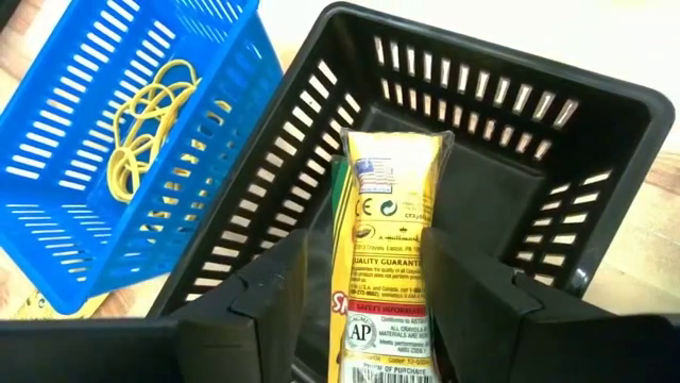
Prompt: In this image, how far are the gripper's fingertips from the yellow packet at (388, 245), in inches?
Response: 0.2

